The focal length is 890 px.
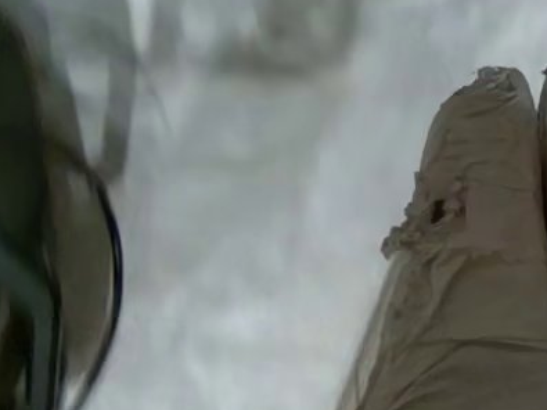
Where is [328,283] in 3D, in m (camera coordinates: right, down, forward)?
(0.052, 0.070, 0.824)

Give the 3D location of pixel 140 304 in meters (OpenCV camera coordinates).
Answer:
(-0.112, 0.085, 0.829)

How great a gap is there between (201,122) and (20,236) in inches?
7.36

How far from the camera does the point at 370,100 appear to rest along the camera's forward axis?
2.257ft

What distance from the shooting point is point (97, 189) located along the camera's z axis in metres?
0.750

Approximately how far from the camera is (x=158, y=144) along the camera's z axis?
0.721m

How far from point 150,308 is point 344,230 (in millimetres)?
187

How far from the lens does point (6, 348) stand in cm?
57.4

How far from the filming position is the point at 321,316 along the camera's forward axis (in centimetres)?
85.1

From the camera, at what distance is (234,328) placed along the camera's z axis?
853 mm

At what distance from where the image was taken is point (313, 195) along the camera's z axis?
757 millimetres

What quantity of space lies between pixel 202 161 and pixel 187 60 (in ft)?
0.311

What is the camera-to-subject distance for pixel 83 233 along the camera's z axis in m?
0.765

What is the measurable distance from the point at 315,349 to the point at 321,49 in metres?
0.338

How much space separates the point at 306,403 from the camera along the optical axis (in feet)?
3.057

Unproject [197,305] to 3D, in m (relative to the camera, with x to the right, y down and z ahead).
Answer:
(-0.064, 0.088, 0.836)
